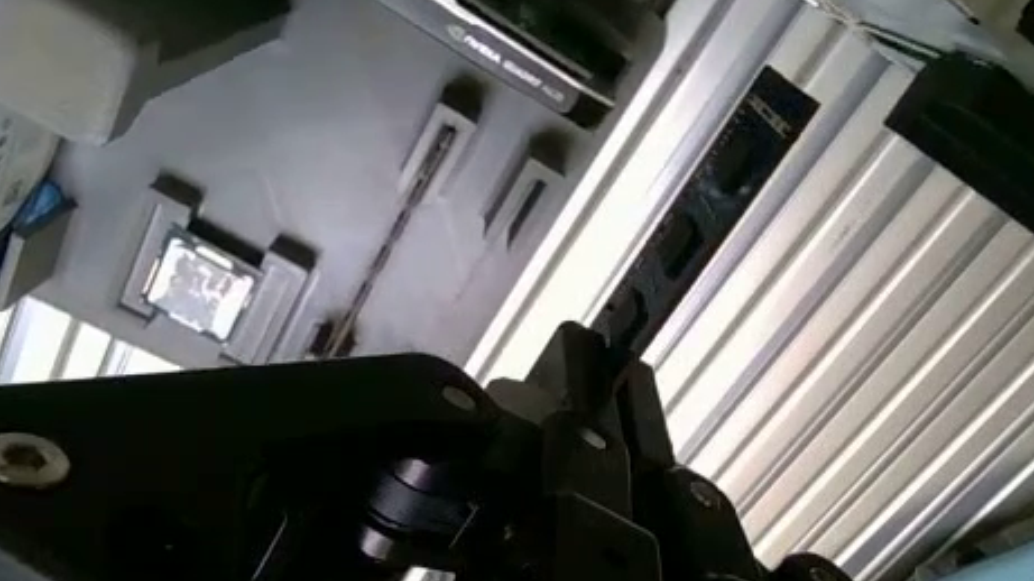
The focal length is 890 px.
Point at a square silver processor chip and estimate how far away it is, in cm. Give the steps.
Location: (200, 286)
Edges: (156, 263), (243, 310)
Size in the image = √((243 − 156)² + (310 − 263)²) = 99 px
Physical size ≈ 3.6 cm
Depth = focal length × physical size / size in the image = 890 × 3.6 / 99 = 32.4 cm
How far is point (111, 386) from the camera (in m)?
0.08
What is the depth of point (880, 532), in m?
0.42
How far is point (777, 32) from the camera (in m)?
0.31
